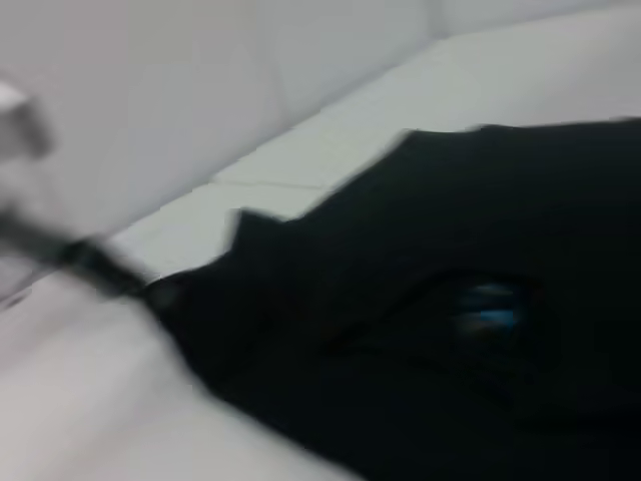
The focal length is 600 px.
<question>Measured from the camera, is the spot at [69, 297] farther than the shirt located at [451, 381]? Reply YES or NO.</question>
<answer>YES.</answer>
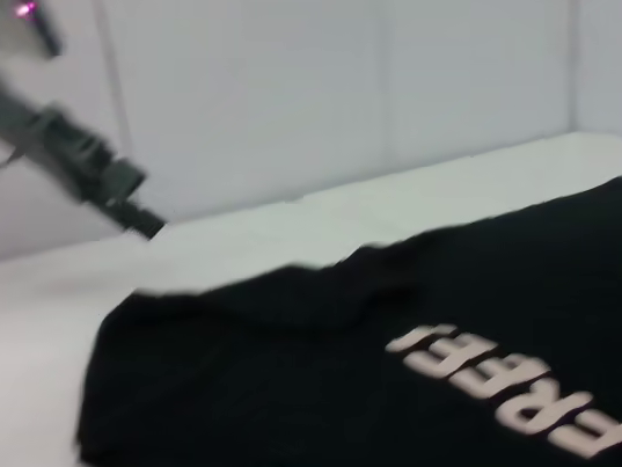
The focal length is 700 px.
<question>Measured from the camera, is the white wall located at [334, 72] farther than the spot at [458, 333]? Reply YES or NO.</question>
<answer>YES.</answer>
